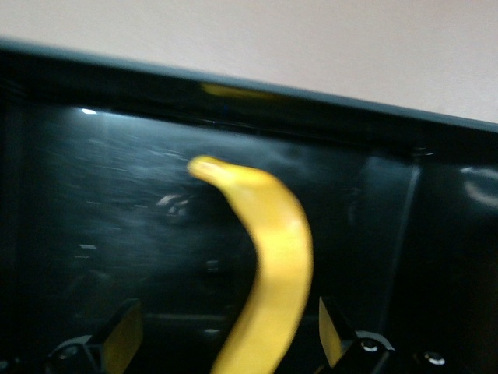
The estimated depth of the banana located at (276, 258) from the camera is 0.21 meters.
To center on the banana located at (276, 258), the arm must translate right.
